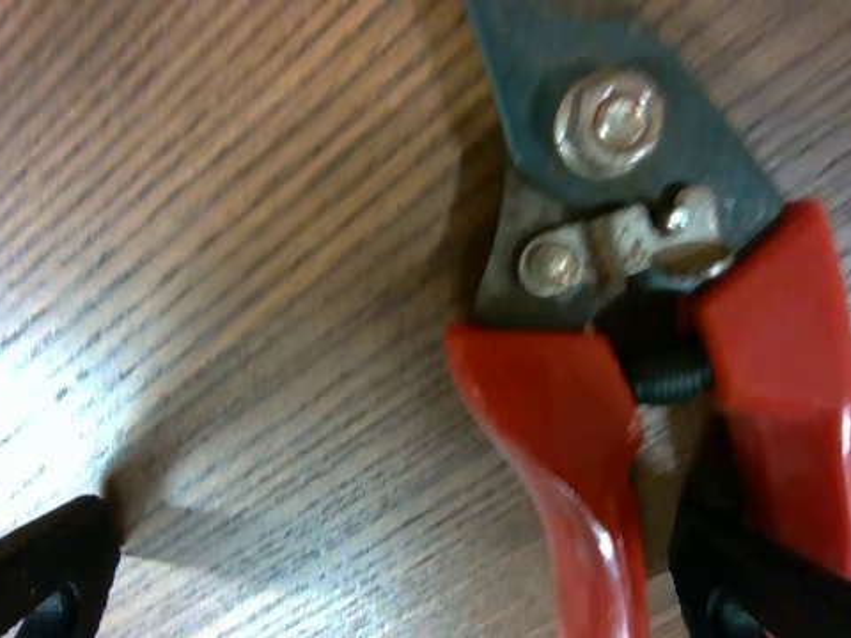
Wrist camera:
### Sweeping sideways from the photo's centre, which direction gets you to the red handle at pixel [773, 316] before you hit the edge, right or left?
Right

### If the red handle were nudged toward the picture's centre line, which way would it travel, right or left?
Left

